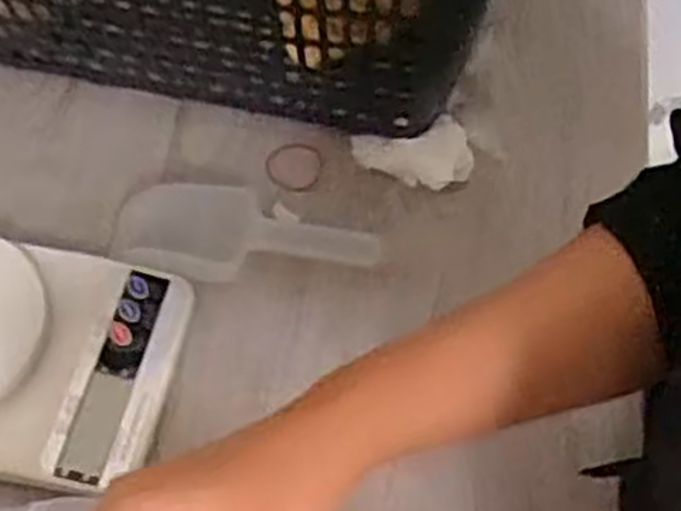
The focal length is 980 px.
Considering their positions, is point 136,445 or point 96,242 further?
point 96,242

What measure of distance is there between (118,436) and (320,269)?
13.9 cm

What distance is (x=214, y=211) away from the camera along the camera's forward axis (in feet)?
1.807

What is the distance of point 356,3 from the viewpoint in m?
0.502

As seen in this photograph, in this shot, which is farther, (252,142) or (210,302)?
(252,142)

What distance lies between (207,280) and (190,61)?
16.3 cm

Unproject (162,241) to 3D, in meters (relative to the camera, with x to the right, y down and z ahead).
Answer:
(-0.099, -0.008, 0.551)

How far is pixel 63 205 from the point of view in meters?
0.612

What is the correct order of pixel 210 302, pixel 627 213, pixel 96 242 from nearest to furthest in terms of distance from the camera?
pixel 627 213, pixel 210 302, pixel 96 242

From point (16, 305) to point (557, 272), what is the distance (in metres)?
0.302

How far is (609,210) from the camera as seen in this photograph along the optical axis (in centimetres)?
40.3

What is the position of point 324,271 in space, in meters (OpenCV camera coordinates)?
(-0.008, 0.009, 0.546)

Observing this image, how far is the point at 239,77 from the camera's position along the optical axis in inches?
25.04

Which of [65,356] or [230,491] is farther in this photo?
[65,356]

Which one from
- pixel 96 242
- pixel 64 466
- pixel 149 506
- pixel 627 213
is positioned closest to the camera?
pixel 149 506

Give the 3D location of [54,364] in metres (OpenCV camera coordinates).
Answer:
(-0.150, 0.057, 0.521)

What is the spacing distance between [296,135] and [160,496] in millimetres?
356

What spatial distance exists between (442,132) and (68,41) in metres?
0.233

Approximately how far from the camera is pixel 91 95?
2.086 feet

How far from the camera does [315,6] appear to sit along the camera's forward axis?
19.82 inches

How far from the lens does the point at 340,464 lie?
1.059 feet

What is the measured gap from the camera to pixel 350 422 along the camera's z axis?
1.070 feet

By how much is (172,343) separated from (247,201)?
3.52 inches
